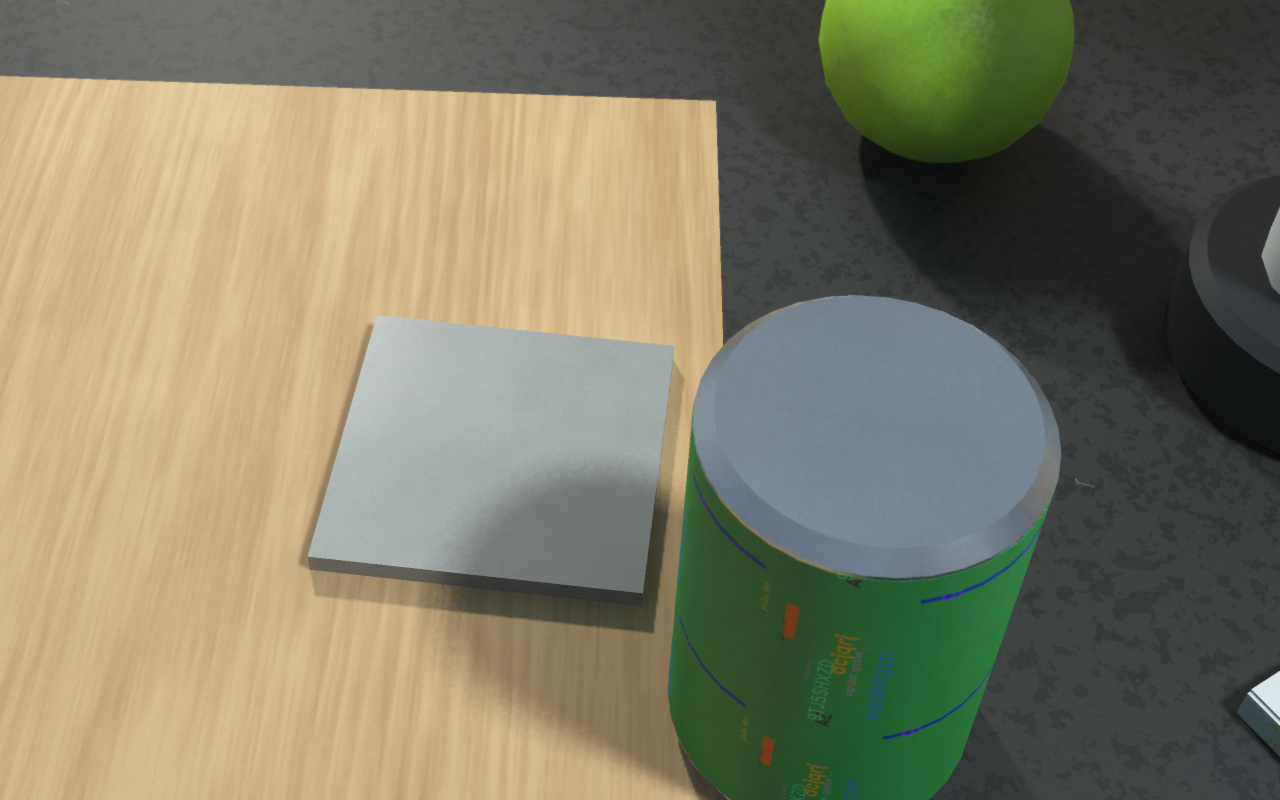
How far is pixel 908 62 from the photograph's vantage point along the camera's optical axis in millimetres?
516

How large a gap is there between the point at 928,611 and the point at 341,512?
180mm

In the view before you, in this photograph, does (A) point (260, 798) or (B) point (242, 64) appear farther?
(B) point (242, 64)

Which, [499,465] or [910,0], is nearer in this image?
[499,465]

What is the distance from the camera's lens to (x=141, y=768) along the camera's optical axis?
41.2 centimetres

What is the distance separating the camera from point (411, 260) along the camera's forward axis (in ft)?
1.727

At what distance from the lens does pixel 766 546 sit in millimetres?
332

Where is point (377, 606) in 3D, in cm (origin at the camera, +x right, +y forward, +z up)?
(-6.7, 44.4, -5.3)

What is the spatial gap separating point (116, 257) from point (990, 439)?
0.961ft

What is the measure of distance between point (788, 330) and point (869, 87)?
0.189 meters

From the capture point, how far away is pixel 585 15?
0.610 metres

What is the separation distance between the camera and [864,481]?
0.336 metres

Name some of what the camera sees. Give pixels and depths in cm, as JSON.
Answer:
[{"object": "can", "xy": [851, 547], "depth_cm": 32.6}]

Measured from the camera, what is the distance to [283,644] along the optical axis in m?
0.436

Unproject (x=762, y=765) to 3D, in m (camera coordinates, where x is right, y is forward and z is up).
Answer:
(0.027, 0.387, -0.081)

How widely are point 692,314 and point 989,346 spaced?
166 millimetres

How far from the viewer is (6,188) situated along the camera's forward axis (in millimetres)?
541

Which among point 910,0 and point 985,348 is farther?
point 910,0
